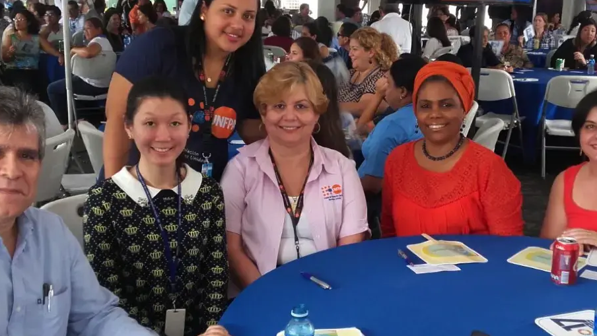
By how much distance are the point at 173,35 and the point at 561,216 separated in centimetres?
164

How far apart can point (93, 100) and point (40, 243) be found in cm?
595

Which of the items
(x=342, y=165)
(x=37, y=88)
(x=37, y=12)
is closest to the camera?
(x=342, y=165)

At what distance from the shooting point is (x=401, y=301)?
67.8 inches

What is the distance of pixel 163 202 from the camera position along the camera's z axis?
6.73 feet

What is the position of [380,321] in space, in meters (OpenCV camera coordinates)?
(0.20, 0.38, 1.60)

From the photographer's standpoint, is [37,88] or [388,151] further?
[37,88]

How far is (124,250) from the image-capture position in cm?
202

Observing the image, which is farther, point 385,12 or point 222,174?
point 385,12

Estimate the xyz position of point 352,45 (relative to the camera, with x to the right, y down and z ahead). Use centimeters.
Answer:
(43, -99, 524)

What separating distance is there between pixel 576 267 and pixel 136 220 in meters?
1.33

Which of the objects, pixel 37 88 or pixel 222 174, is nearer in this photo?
pixel 222 174

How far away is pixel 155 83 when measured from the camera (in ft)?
6.95

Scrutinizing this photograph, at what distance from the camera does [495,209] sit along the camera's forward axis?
8.21ft

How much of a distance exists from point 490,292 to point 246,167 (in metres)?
1.01

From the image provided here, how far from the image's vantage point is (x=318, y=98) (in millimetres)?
2417

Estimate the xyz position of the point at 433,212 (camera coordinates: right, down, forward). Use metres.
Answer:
(0.52, 0.17, 2.51)

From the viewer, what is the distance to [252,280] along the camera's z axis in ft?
7.60

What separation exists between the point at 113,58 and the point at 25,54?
1406 millimetres

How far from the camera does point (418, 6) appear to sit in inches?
230

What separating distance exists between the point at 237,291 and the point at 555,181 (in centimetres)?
131

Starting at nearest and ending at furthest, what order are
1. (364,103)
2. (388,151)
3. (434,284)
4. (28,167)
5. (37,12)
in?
(28,167)
(434,284)
(388,151)
(364,103)
(37,12)

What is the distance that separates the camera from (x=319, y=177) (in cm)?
240
